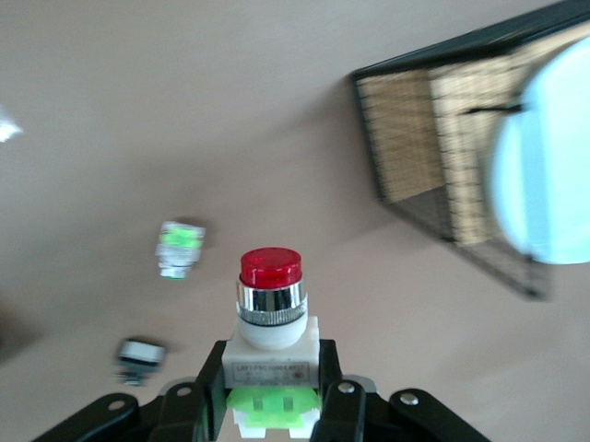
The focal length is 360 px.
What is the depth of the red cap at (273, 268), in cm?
13.4
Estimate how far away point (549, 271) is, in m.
0.543
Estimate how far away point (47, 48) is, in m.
0.330
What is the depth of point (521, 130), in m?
0.269
